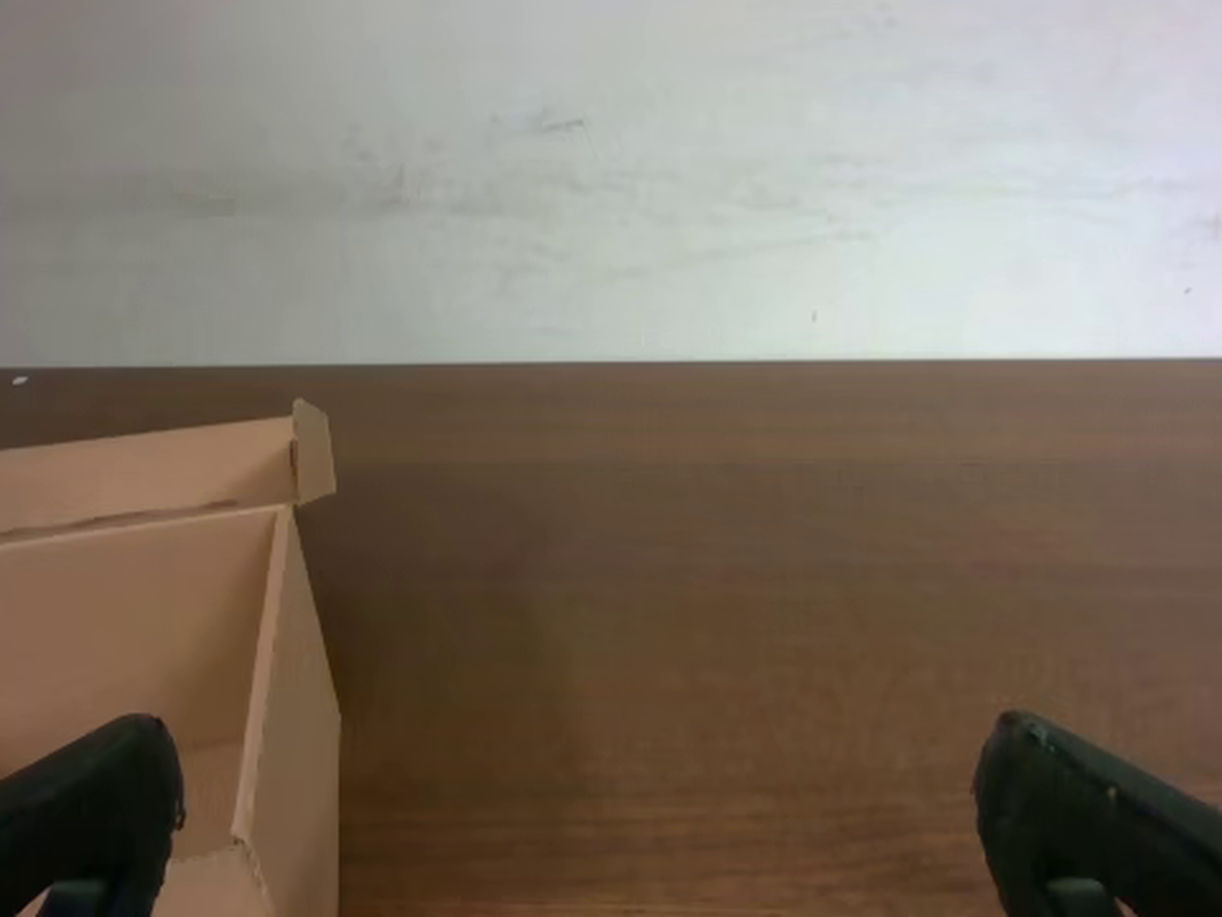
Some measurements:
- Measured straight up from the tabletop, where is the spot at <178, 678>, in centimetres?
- 3.4 cm.
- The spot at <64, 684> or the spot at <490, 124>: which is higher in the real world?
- The spot at <490, 124>.
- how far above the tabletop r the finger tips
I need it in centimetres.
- 17.2 cm.
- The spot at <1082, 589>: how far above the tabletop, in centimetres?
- 0.0 cm.
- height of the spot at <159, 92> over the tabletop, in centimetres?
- 19.6 cm.
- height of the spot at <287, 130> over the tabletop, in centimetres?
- 17.0 cm.
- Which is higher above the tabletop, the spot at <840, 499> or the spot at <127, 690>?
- The spot at <127, 690>.
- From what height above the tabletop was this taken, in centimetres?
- 24.9 cm.
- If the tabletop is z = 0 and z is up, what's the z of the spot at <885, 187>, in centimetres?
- 12.4 cm.
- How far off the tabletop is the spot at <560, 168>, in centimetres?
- 14.0 cm.
